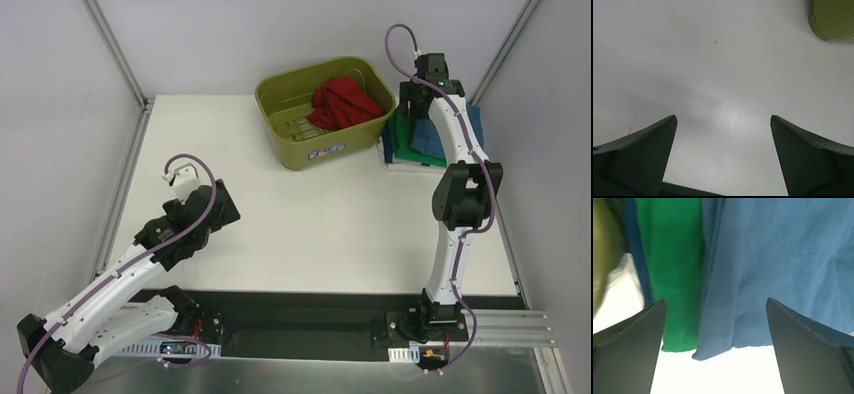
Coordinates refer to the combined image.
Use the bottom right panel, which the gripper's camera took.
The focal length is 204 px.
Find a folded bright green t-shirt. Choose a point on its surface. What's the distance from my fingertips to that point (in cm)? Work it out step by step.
Where the fingertips would meet: pixel (715, 304), depth ≈ 14.9 cm
Folded bright green t-shirt: pixel (673, 257), depth ≈ 19.1 cm
Forward = object depth - fingertip depth = 19.1 - 14.9 = 4.2 cm
Right of the fingertips ≈ -4.0 cm
Down from the fingertips ≈ -3.9 cm
Distance = √(forward² + right² + down²) = √(4.2² + (-4.0)² + (-3.9)²) = 7.0 cm
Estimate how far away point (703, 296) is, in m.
0.194
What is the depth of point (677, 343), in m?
0.228
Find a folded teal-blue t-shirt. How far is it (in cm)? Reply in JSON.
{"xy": [784, 241], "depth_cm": 19.4}
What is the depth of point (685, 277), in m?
0.200
